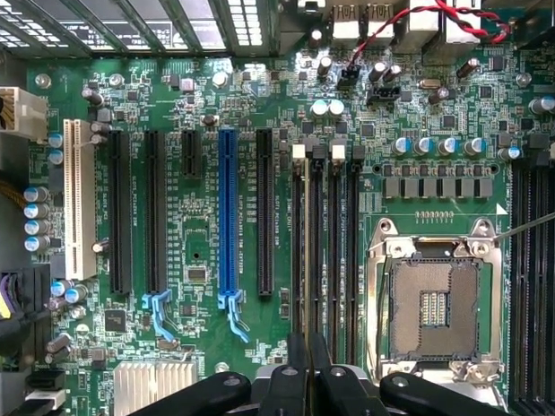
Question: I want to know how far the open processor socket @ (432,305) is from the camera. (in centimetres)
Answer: 20.0

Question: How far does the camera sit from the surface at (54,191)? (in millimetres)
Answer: 199

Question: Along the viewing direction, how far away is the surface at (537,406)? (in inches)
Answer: 7.6

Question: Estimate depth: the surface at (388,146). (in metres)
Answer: 0.200

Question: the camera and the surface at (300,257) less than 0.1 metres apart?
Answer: No

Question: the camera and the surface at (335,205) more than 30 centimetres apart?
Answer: No

